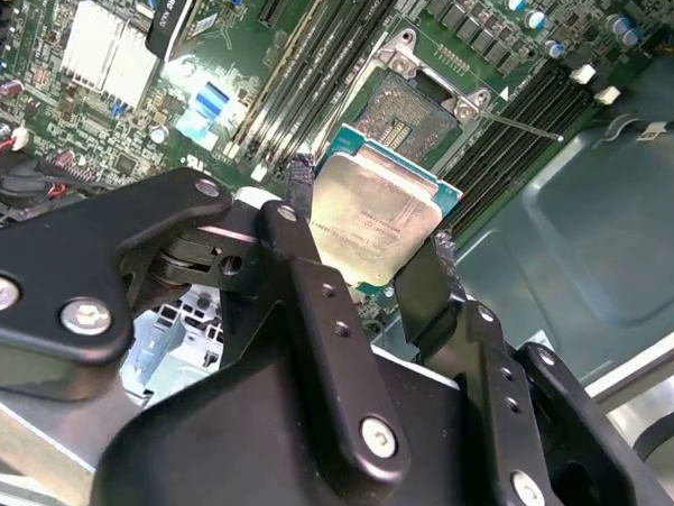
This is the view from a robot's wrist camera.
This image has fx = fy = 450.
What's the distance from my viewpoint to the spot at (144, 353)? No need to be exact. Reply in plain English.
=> The spot at (144, 353) sits 30 cm from the camera.
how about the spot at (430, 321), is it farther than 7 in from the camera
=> no
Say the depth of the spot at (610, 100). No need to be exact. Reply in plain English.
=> In this image, the depth of the spot at (610, 100) is roughly 24 cm.
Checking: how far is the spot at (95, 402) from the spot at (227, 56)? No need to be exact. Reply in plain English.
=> The straight-line distance between the spot at (95, 402) and the spot at (227, 56) is 23 cm.
